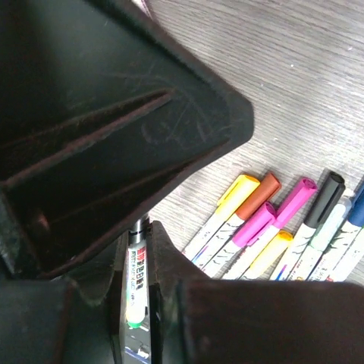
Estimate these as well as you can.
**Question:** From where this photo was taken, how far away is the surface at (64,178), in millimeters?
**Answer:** Approximately 70 millimeters

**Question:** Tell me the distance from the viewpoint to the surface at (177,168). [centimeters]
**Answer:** Approximately 9.1 centimeters

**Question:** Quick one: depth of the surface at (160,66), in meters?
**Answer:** Approximately 0.078 meters

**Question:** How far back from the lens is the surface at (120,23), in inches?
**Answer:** Approximately 2.7 inches

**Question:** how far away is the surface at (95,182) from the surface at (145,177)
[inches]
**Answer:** Approximately 0.6 inches

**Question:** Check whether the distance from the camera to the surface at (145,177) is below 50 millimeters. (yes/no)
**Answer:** No

